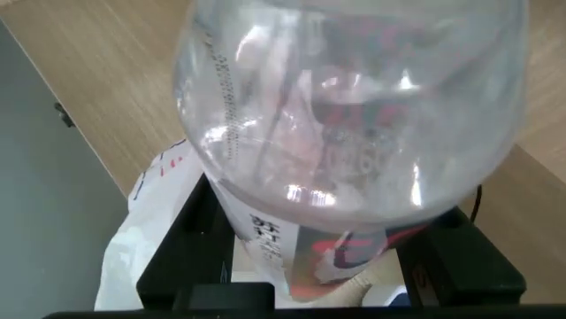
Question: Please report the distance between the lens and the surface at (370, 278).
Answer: 30.2 centimeters

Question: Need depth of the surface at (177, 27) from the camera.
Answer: 40.7 centimeters

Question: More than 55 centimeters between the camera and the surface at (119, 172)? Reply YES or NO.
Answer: NO

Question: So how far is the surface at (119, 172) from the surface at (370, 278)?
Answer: 28.9 centimeters

